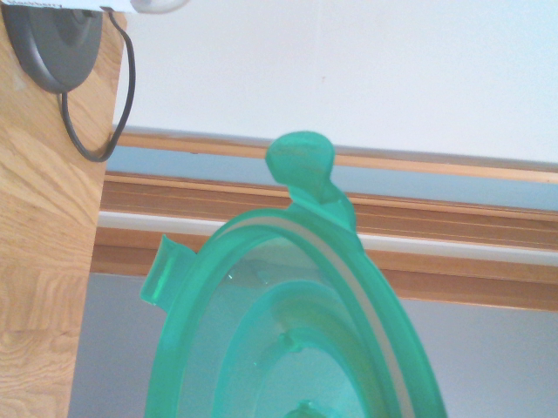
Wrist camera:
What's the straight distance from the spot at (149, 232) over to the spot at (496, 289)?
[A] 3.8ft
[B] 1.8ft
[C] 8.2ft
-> A
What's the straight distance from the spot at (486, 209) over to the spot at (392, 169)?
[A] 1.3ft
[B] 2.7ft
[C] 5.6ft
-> B
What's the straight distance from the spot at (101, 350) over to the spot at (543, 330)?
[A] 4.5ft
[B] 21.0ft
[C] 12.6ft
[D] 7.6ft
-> A
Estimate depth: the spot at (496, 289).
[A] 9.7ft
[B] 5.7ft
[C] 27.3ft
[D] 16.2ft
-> B
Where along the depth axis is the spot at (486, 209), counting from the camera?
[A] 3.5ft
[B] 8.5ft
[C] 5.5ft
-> C
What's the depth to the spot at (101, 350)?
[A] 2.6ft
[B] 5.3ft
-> B
